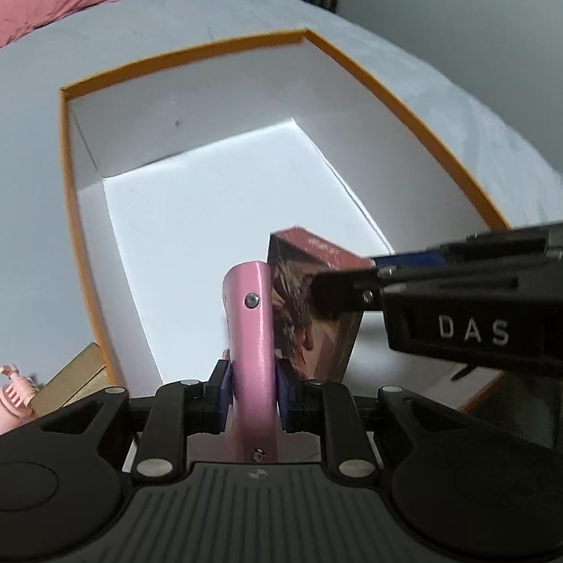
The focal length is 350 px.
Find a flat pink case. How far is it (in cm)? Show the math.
Position in the image: (250, 328)
Edges: (231, 362), (275, 362)
Apparent size = 275 − 231 = 44 px
Actual size ≈ 1.7 cm
Distance from the camera = focal length × actual size ÷ apparent size = 350 × 1.7 ÷ 44 = 13.5 cm
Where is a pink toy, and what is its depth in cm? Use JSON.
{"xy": [8, 406], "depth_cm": 17.0}
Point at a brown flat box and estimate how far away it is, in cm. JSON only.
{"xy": [75, 383], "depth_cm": 16.4}
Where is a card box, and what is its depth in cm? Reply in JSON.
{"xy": [315, 319], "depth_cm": 15.7}
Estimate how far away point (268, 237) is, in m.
0.27
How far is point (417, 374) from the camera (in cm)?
22.3
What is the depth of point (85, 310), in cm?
24.5
